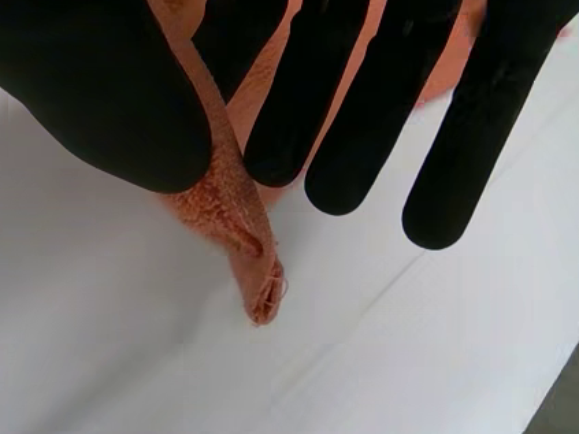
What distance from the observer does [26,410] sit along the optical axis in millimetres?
165

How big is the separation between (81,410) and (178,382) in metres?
0.036

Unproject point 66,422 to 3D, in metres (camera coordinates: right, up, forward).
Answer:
(-0.073, -0.067, 0.172)

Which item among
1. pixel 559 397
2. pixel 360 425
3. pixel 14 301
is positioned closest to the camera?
pixel 14 301

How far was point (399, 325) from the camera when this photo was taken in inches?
10.38

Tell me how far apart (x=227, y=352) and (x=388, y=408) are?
0.093 m

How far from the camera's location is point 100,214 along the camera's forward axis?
0.605 feet

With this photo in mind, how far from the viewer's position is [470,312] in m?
0.298

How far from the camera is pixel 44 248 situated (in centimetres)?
17.2

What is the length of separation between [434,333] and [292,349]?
90mm

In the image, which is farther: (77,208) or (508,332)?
(508,332)

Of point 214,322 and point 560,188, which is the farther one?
point 560,188

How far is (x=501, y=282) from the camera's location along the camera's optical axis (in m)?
0.318

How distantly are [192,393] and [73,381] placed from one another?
1.75 inches

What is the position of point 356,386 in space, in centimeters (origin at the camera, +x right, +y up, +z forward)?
(3.0, -7.7, 24.6)

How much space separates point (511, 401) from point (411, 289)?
104mm

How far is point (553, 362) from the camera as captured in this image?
340 mm

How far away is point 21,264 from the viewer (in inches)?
6.60

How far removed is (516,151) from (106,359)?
277 mm

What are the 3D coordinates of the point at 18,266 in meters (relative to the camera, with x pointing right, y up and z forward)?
(-0.086, -0.016, 0.167)

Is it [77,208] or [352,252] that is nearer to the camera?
[77,208]

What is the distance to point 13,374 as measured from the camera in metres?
0.164

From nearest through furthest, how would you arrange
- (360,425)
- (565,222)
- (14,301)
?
(14,301) < (360,425) < (565,222)
